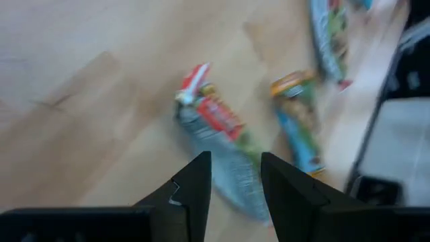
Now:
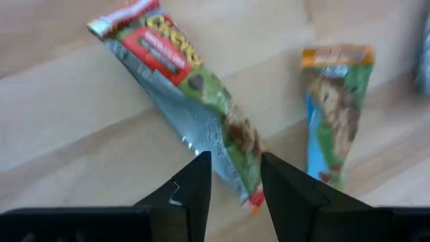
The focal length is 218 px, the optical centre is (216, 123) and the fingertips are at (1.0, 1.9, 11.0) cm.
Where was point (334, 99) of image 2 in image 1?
[302, 110]
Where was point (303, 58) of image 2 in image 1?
[272, 88]
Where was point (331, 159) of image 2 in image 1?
[314, 150]
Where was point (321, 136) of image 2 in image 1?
[304, 137]
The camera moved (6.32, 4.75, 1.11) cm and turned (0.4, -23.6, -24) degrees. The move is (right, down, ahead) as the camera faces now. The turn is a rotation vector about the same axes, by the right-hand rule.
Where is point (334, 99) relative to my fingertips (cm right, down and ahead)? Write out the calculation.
Same point in image 1: (302, 110)
Lens distortion: small
Corrected for the turn = (302, 110) rotated by (-0.4, 23.6, 24) degrees = (428, 178)
Shift in x = 428 - 334 = 94 px
Pixels from centre = 428 - 216 = 212 px
Depth = (focal length * move right - pixels from centre * move ahead) / shift = (218 * 6.32 - 212 * 1.11) / 94 = (1377.76 - 235.32) / 94 = 1142.44 / 94 = 12.2 cm
Right of the camera = (x - centre x) * depth / focal length = (334 - 216) * 12.2 / 218 = 6.6 cm
Down from the camera = (y - centre y) * depth / focal length = (99 - 123) * 12.2 / 218 = -1.3 cm
From the fingertips = (right, down, depth) - fingertips = (6.6, -1.3, 12.2) - (1.0, 1.9, 11.0) = (5.6, -3.2, 1.2) cm
Between the fingers? no
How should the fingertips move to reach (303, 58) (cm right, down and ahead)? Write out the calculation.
Same point in image 1: (272, 88)
Lens distortion: small
Corrected for the turn = (272, 88) rotated by (-0.4, 23.6, 24) degrees = (396, 135)
Shift in x = 396 - 303 = 93 px
Pixels from centre = 396 - 216 = 180 px
Depth = (focal length * move right - pixels from centre * move ahead) / shift = (218 * 6.32 - 180 * 1.11) / 93 = (1377.76 - 199.8) / 93 = 1177.96 / 93 = 12.7 cm
Right of the camera = (x - centre x) * depth / focal length = (303 - 216) * 12.7 / 218 = 5.1 cm
Down from the camera = (y - centre y) * depth / focal length = (58 - 123) * 12.7 / 218 = -3.8 cm
From the fingertips = (right, down, depth) - fingertips = (5.1, -3.8, 12.7) - (1.0, 1.9, 11.0) = (4.1, -5.7, 1.7) cm
Between the fingers? no
